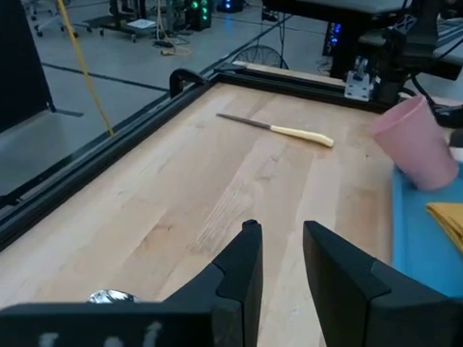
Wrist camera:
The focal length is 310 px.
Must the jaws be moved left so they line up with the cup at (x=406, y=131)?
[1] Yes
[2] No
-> [2] No
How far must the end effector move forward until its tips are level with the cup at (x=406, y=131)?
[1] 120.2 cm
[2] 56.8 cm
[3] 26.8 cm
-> [3] 26.8 cm
